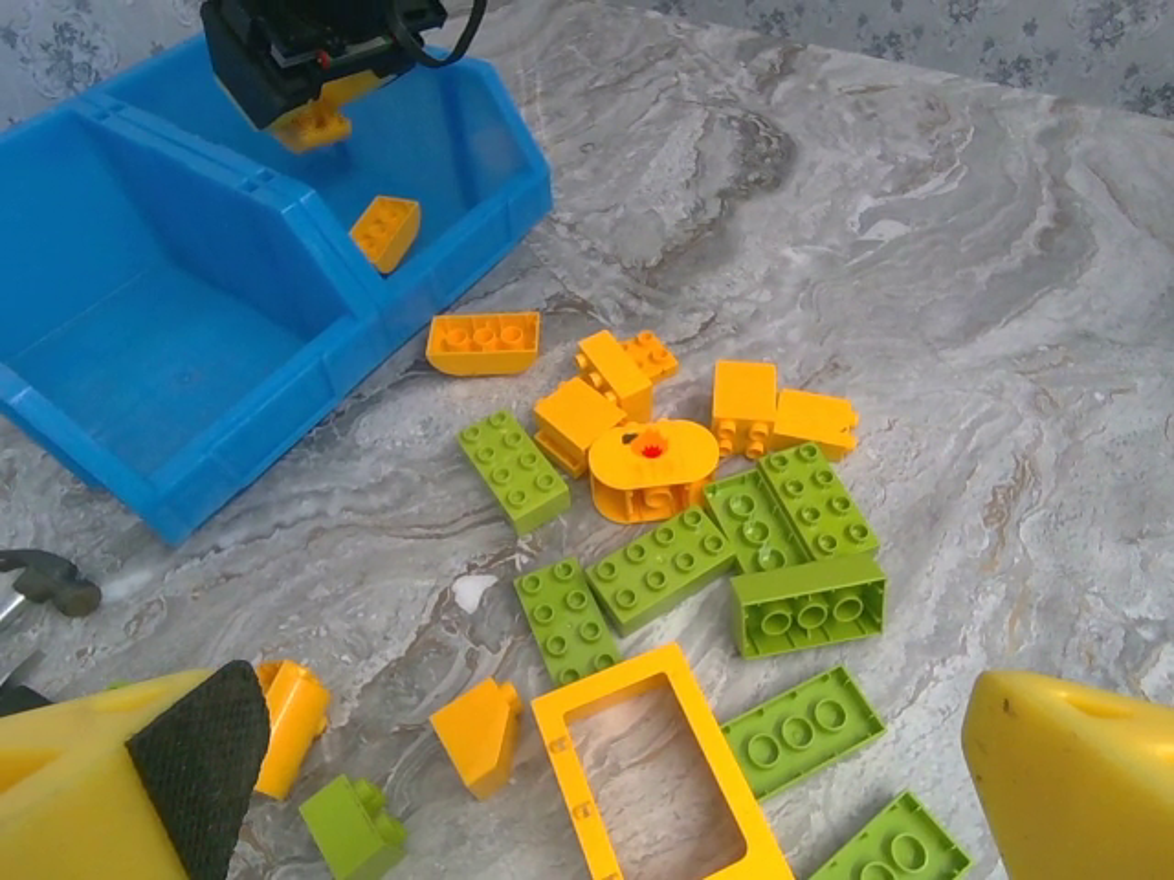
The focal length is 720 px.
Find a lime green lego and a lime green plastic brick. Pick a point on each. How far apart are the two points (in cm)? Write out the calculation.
Lime green lego: at (646, 578), depth ≈ 32.3 cm
Lime green plastic brick: at (817, 723), depth ≈ 29.4 cm
Difference across the image ≈ 8.7 cm
Depth difference = 32.3 - 29.4 = 2.9 cm
Total distance = sqrt(difference across the image^2 + depth difference^2) = sqrt(8.7^2 + 2.9^2) = 9.2 cm
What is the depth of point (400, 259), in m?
0.496
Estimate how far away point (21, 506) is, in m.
0.390
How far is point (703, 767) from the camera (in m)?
0.296
